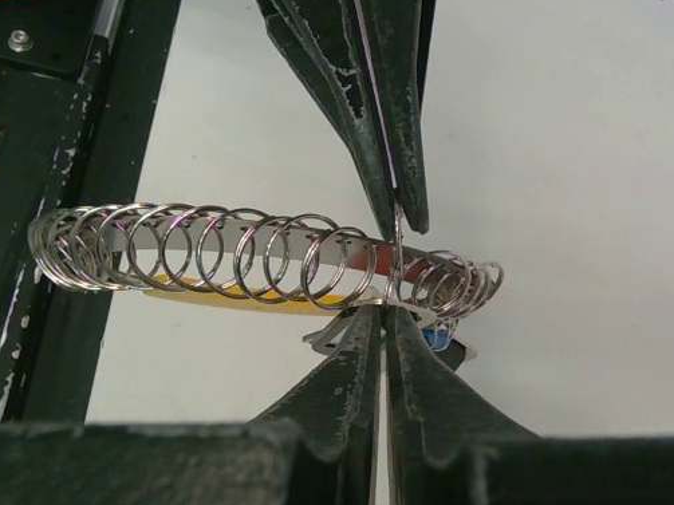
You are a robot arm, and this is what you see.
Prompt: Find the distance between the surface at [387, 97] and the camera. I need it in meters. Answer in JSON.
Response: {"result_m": 0.130}

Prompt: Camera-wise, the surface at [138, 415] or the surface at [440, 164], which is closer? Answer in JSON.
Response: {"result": "surface at [138, 415]"}

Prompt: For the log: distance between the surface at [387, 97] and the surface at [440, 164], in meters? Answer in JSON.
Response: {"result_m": 0.355}

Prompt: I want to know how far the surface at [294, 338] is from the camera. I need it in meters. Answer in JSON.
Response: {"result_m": 0.388}

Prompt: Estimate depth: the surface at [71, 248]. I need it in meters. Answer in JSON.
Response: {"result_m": 0.153}

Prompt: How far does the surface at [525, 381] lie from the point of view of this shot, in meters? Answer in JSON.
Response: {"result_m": 0.428}

